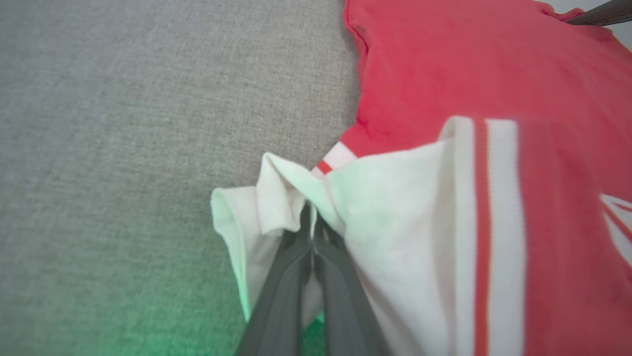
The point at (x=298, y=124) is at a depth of four inches.
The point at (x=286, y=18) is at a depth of five inches.
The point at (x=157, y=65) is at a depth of four inches.
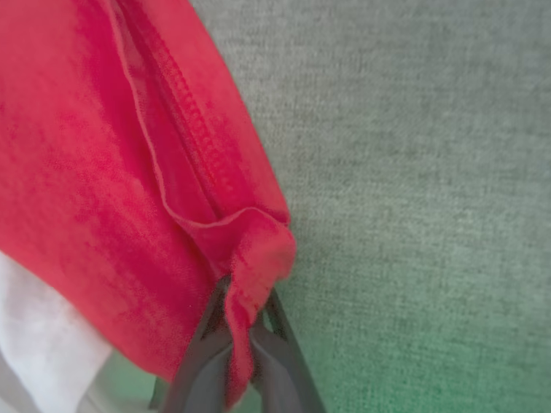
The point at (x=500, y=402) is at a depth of three inches.
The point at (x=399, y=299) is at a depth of four inches.
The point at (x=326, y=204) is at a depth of four inches.
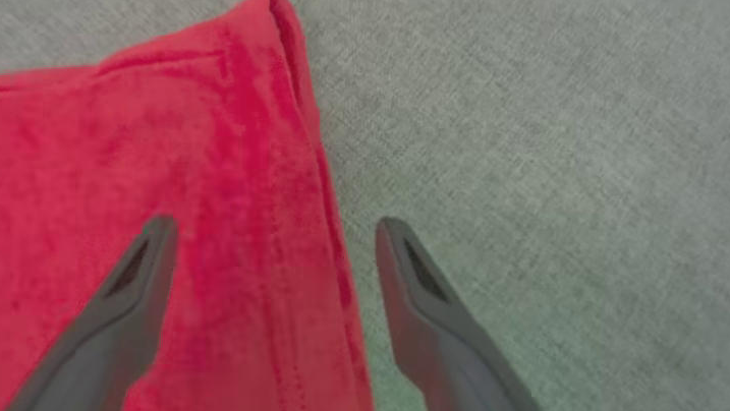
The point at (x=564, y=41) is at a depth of seven inches.
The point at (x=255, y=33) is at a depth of six inches.
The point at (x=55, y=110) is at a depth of five inches.
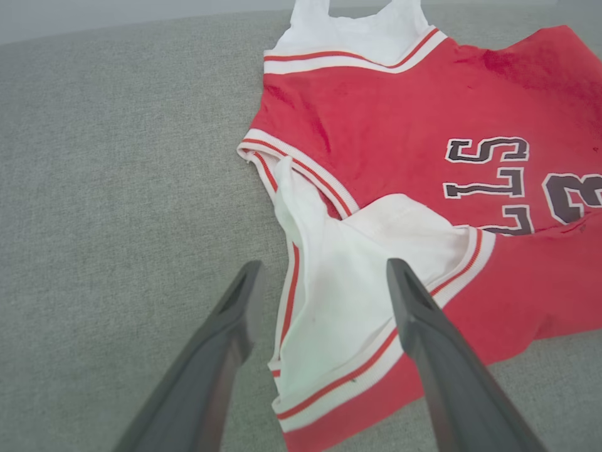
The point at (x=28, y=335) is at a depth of seven inches.
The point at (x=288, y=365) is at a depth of six inches.
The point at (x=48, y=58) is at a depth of eleven inches.
